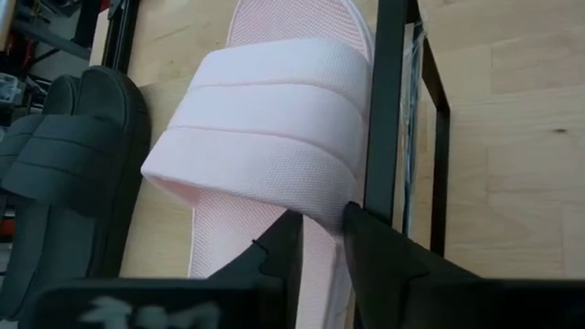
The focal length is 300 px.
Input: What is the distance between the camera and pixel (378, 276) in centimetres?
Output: 7.1 centimeters
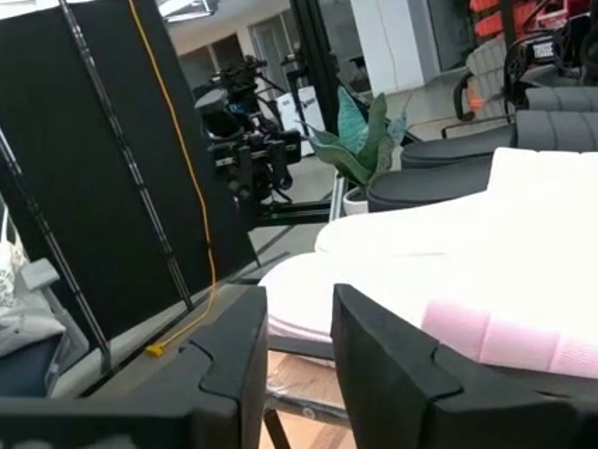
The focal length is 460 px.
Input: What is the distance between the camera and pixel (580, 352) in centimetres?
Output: 17.3 centimeters
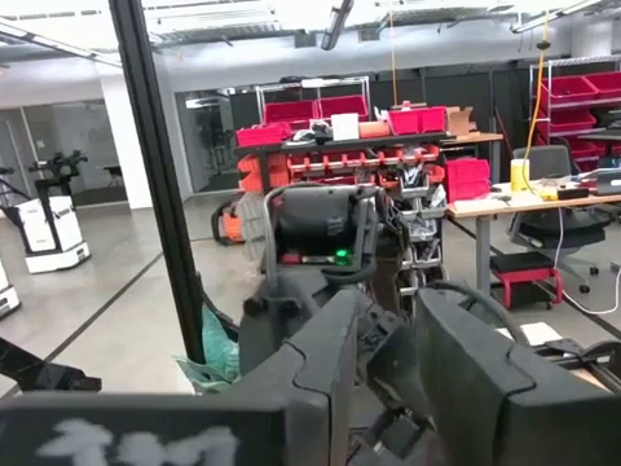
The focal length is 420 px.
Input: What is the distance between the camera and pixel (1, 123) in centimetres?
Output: 509.8 centimeters
